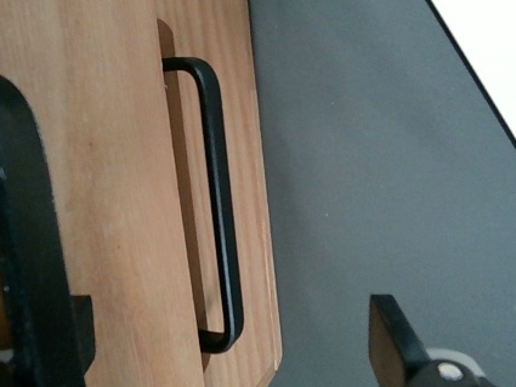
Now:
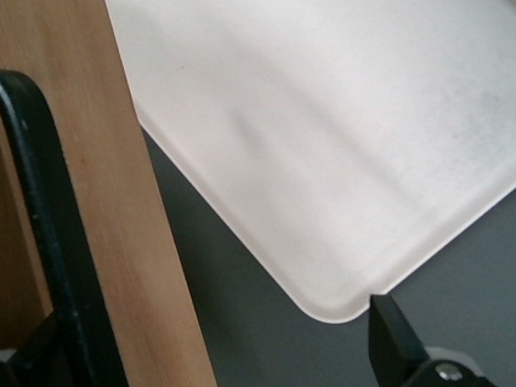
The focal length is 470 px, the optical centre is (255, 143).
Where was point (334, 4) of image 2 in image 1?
out of view
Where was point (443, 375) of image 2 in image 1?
on the gripper
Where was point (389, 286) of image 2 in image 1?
out of view
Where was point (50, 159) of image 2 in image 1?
on the gripper
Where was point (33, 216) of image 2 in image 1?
on the gripper
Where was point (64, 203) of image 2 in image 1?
on the gripper
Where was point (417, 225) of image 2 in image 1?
out of view
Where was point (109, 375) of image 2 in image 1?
on the gripper
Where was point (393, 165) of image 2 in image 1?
out of view
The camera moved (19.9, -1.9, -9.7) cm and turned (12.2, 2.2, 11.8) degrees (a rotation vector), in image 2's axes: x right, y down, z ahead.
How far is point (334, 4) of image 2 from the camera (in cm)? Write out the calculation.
Match in image 1: out of view, so can't triangulate
Depth ~ 35.6 cm
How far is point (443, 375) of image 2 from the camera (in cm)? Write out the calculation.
Match in image 1: it moves with the camera, so can't triangulate
Depth ~ 9.3 cm
